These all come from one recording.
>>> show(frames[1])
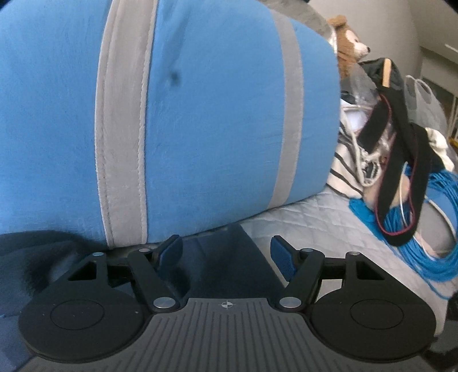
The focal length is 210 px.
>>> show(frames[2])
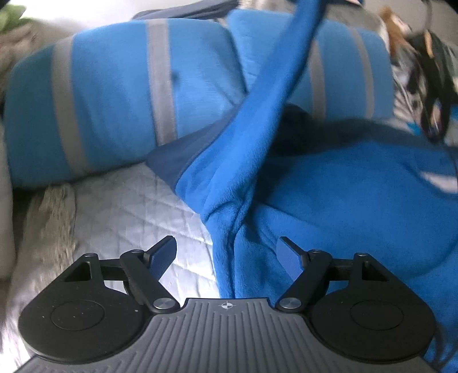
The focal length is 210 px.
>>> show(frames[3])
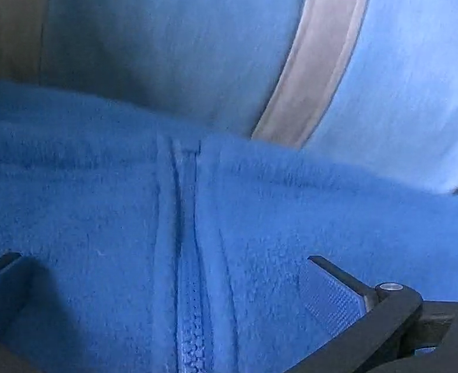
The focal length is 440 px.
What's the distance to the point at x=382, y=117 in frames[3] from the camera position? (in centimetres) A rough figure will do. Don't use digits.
twenty-nine centimetres
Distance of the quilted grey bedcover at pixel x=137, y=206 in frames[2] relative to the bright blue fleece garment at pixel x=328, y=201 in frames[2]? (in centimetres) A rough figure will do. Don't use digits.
twenty-nine centimetres
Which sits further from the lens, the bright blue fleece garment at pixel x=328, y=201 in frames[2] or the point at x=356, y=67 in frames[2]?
the point at x=356, y=67 in frames[2]
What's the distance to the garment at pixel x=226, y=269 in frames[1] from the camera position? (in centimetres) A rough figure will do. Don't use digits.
nineteen centimetres
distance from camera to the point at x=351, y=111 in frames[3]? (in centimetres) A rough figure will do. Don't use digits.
twenty-nine centimetres
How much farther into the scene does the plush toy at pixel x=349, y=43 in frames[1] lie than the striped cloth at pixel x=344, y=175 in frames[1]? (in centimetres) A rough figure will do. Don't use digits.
twelve centimetres
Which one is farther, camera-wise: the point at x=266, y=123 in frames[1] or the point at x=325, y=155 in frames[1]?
the point at x=325, y=155 in frames[1]
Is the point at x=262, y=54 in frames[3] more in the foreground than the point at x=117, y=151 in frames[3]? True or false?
false
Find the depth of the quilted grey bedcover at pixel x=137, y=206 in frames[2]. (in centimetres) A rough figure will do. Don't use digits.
thirty-two centimetres
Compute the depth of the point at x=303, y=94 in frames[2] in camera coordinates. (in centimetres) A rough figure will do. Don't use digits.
forty-six centimetres
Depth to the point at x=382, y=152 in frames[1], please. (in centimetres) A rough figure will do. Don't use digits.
thirty-seven centimetres
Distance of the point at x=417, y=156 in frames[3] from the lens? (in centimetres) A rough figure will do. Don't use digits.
thirty-one centimetres
